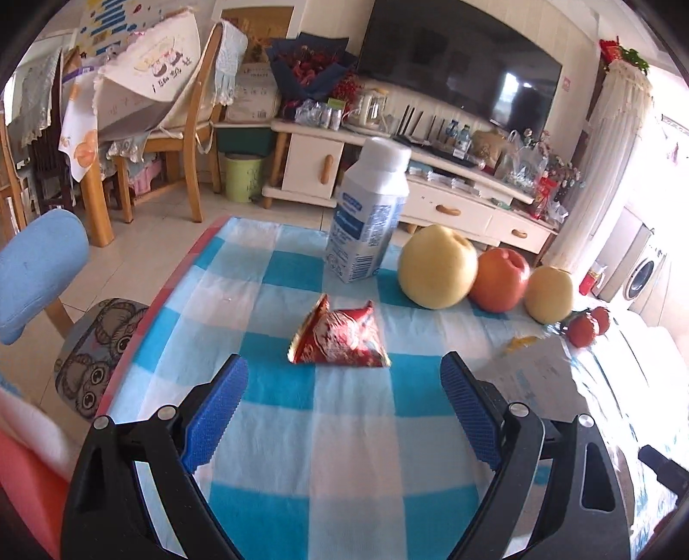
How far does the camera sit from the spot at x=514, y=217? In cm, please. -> It's about 127.1 cm away.
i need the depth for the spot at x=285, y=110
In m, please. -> I'd say 1.008 m.
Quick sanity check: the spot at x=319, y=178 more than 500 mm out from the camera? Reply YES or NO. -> YES
